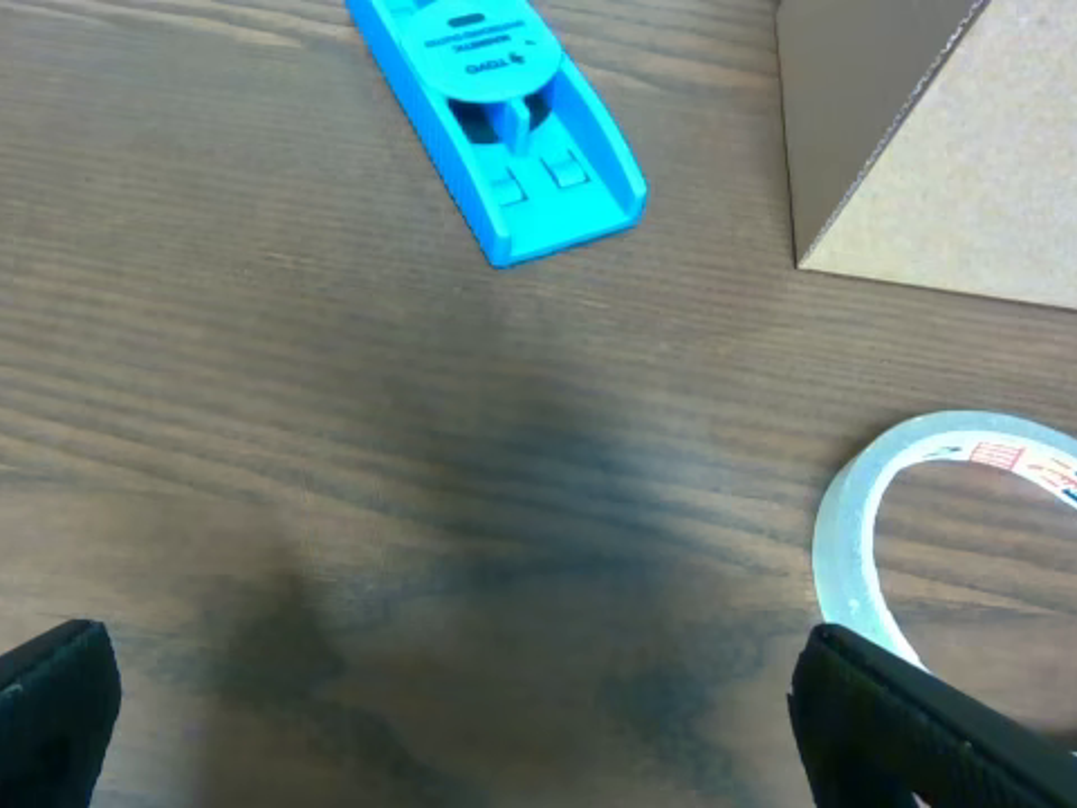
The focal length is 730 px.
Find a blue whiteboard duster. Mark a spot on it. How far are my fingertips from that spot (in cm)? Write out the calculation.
Where the fingertips would meet: pixel (442, 663), depth ≈ 9.5 cm
Blue whiteboard duster: pixel (530, 155), depth ≈ 23.7 cm
Forward = object depth - fingertip depth = 23.7 - 9.5 = 14.2 cm
Right of the fingertips ≈ 2.7 cm
Down from the fingertips ≈ -11.5 cm
Distance = sqrt(forward^2 + right^2 + down^2) = sqrt(14.2^2 + 2.7^2 + (-11.5)^2) = 18.5 cm
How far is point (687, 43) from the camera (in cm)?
28.1
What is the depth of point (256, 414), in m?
0.20
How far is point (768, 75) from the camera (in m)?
0.27
